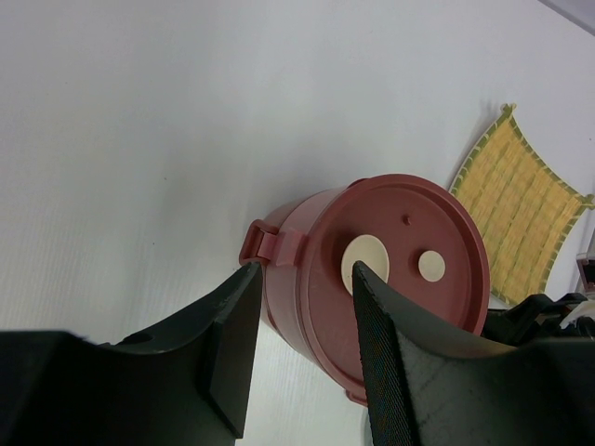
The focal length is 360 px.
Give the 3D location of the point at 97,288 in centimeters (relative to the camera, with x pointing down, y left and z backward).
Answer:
(5.6, 17.8, -31.3)

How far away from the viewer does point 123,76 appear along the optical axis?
0.327 meters

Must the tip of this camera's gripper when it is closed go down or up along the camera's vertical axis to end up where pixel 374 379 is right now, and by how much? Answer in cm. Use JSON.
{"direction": "down", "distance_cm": 2.5}

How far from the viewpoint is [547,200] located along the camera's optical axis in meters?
0.522

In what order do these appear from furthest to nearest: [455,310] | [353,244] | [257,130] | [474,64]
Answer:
[474,64]
[257,130]
[455,310]
[353,244]

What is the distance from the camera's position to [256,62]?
0.374 meters

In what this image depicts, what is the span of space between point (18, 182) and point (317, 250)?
25.9 centimetres

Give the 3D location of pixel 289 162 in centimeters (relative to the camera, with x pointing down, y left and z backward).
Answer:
(-6.5, 1.3, -38.4)

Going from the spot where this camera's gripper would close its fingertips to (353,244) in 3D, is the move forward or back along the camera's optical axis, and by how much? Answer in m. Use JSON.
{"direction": "forward", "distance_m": 0.064}

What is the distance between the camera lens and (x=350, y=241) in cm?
22.7

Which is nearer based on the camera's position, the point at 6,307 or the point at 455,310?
the point at 455,310

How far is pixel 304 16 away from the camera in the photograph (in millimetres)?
396

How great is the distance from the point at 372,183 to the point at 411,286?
0.075 metres

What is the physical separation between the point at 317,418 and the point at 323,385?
0.035m

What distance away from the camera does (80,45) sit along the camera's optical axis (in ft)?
1.033

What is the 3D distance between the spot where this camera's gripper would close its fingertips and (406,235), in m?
0.118

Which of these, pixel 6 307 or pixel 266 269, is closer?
pixel 266 269

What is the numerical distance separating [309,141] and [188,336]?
0.339 m

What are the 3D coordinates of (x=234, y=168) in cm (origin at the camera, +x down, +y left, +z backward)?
(-5.5, 6.7, -36.2)

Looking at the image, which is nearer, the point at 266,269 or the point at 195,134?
the point at 266,269

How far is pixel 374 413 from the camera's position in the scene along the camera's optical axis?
4.05 inches

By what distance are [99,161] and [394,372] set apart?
1.060 ft

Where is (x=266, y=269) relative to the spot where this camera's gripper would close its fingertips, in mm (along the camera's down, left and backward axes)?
(15, 27, -117)

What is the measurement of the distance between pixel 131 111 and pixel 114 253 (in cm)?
12.9

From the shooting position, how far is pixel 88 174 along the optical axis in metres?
0.314

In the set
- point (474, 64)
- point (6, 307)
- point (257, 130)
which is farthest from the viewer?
point (474, 64)

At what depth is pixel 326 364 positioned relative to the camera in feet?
0.687
